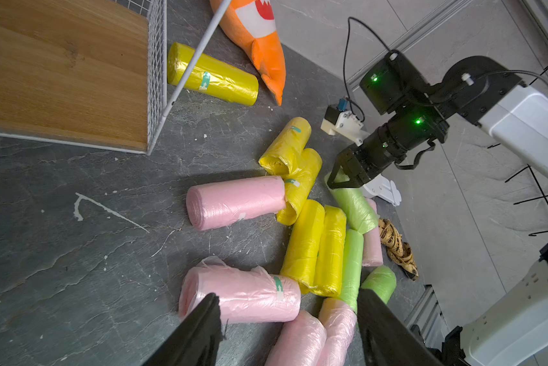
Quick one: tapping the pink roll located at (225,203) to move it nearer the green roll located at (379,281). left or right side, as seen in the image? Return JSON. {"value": "left"}
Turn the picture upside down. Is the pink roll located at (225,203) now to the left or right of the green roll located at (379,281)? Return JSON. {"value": "right"}
